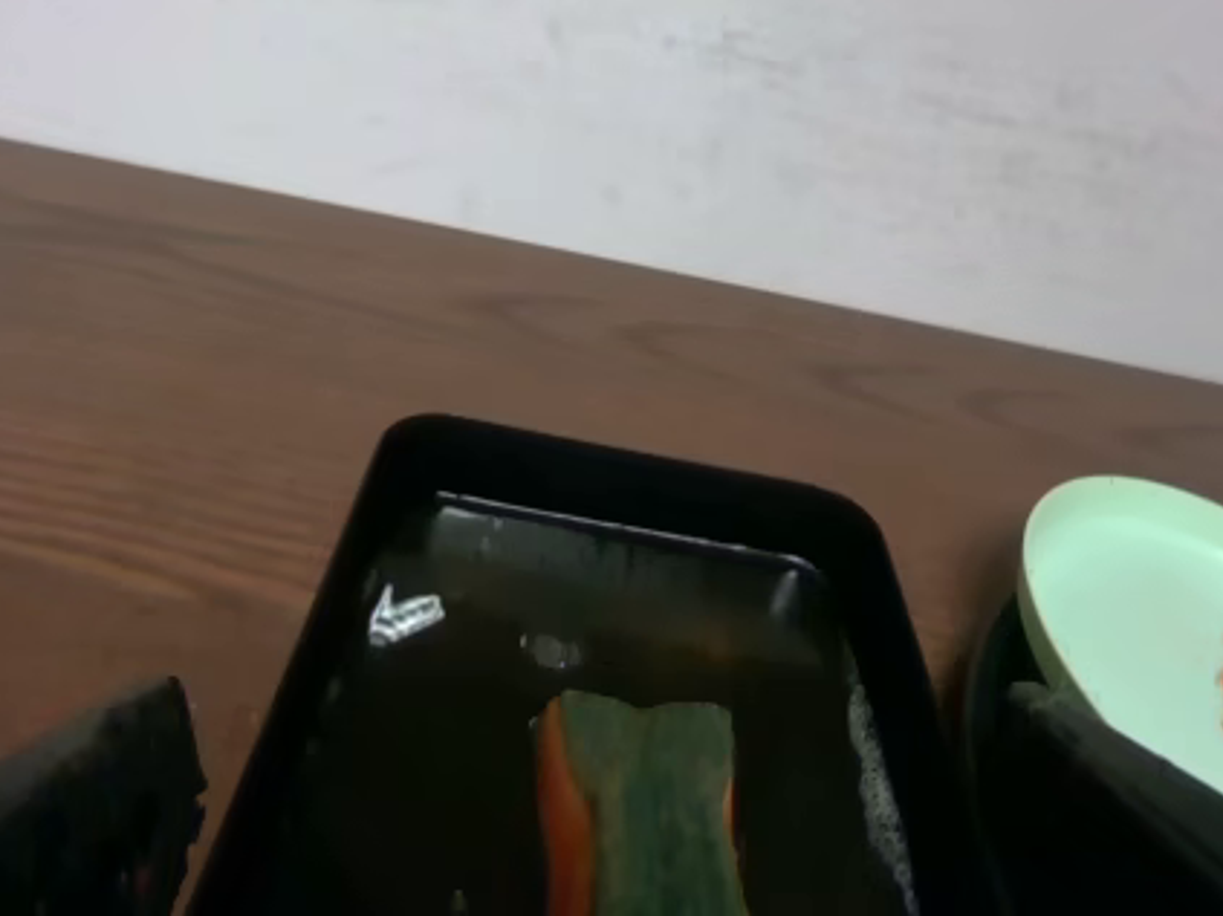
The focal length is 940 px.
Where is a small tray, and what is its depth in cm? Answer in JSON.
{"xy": [556, 564], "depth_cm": 35.2}
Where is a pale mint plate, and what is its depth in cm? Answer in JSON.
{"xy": [1215, 642], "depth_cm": 36.8}
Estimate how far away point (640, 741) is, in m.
0.27
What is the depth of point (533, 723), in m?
0.29
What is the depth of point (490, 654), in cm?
31.0
